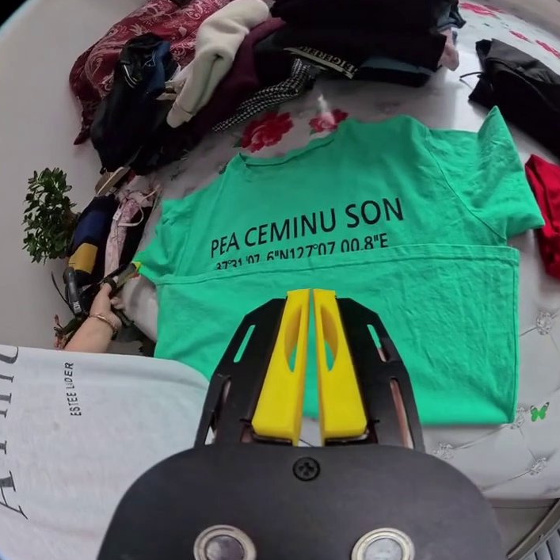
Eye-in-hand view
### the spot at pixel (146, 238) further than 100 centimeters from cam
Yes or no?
No.

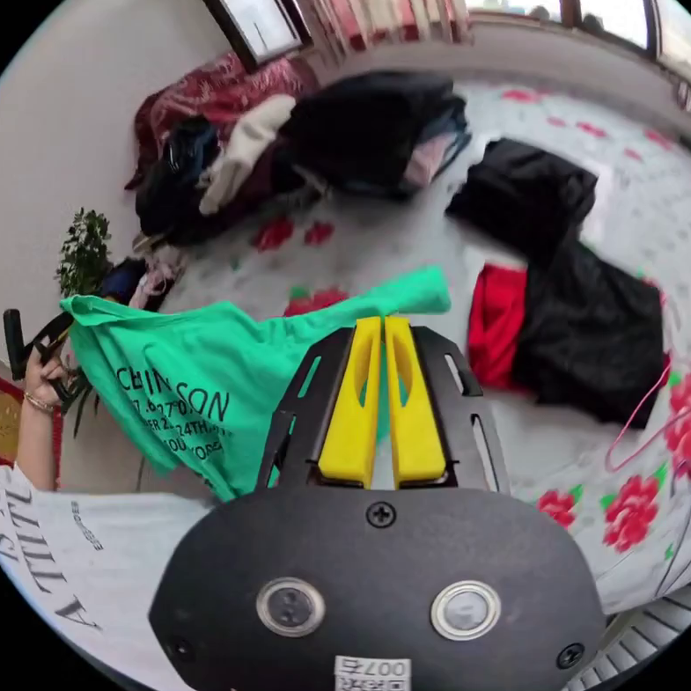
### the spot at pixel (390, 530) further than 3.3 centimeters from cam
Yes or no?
Yes.

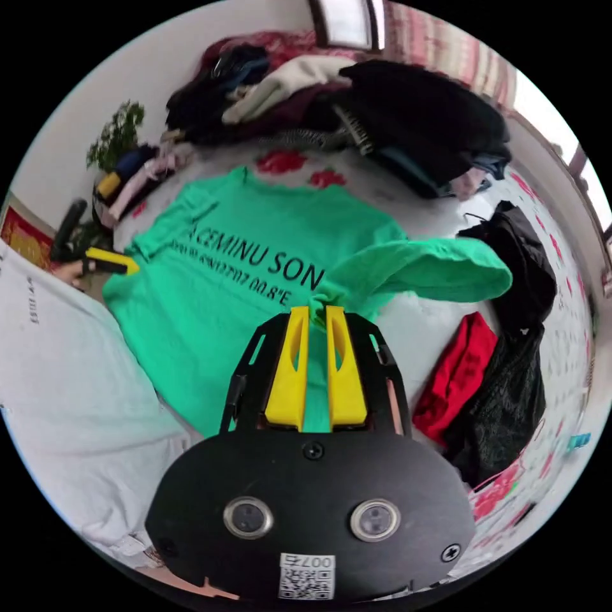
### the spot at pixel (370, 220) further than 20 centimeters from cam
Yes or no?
Yes.

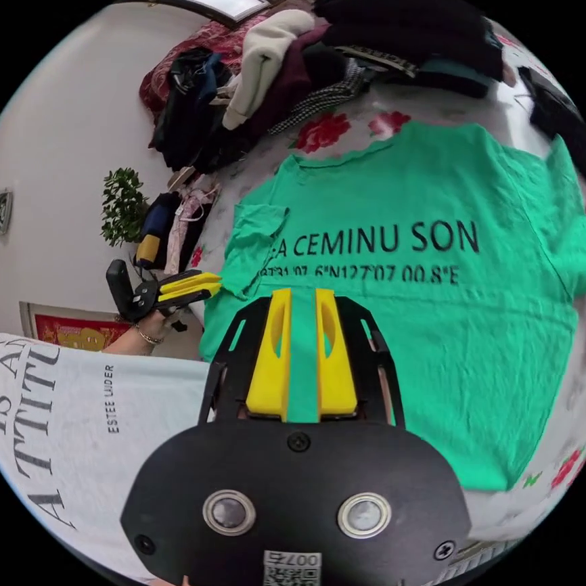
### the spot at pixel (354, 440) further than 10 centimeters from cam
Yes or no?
No.

